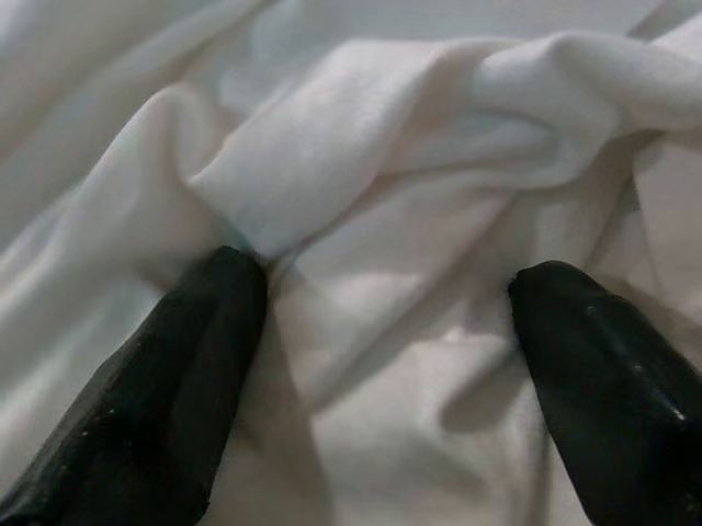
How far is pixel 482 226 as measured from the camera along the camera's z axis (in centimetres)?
9.0

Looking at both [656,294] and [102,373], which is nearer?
[102,373]

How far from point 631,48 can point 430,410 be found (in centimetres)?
7.1

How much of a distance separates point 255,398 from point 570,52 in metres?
0.081

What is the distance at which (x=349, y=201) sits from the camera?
0.273 ft

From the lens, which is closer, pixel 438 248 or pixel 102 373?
pixel 102 373

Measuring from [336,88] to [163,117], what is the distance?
3.4 cm

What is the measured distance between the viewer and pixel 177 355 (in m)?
0.064

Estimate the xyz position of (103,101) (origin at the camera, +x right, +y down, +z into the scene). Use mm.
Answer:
(-52, -33, 96)

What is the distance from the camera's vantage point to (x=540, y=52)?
7.1cm

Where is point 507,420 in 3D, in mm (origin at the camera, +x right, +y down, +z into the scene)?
(30, 31, 86)

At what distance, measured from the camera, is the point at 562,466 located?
8.4 centimetres

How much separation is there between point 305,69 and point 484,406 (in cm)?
7.5

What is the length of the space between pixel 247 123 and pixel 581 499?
0.092 m

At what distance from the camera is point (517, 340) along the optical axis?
3.54 inches

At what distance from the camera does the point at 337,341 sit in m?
0.084

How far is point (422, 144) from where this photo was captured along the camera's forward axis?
0.083 metres

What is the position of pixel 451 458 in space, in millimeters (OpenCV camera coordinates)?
(20, 40, 88)

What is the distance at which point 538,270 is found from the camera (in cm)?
8.8
